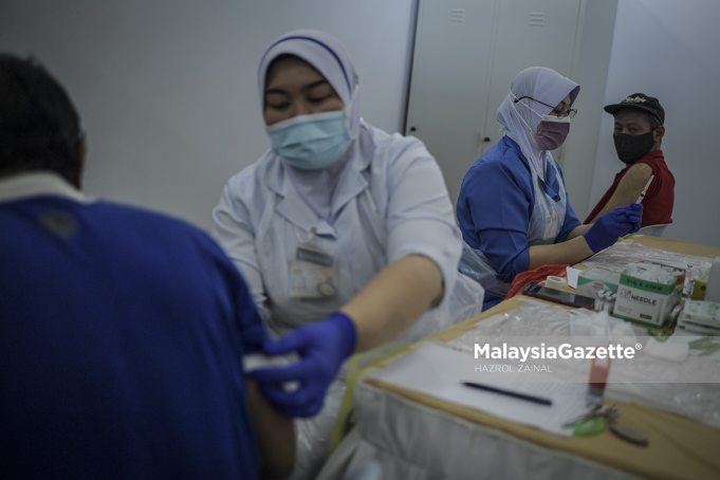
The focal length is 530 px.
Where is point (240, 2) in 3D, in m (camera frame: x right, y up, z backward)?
(-0.55, 1.10, -2.45)

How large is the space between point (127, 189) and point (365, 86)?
2.14 metres

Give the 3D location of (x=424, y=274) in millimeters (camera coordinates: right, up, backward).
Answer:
(121, -65, -997)

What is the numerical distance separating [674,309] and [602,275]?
0.71ft

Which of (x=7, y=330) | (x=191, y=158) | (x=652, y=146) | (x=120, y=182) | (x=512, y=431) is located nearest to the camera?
(x=7, y=330)

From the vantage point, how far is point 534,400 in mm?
877

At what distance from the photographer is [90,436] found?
59cm

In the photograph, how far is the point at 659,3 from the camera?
4043mm

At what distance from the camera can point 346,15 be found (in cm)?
334

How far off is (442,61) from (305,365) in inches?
151

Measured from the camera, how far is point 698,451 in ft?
2.58

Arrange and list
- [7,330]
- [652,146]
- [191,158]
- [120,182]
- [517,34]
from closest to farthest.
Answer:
[7,330] < [120,182] < [191,158] < [652,146] < [517,34]

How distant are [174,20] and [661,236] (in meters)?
2.63

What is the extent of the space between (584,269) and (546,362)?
90 cm

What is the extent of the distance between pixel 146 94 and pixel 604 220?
1778 mm

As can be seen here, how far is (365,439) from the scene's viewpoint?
91 cm

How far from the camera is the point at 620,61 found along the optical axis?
4160mm

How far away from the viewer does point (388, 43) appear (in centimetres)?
397

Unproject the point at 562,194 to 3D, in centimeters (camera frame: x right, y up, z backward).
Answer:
(89, 20, -232)

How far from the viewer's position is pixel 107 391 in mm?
576

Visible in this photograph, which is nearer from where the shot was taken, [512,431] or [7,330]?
[7,330]

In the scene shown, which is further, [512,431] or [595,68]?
[595,68]

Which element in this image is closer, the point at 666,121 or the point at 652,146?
the point at 652,146
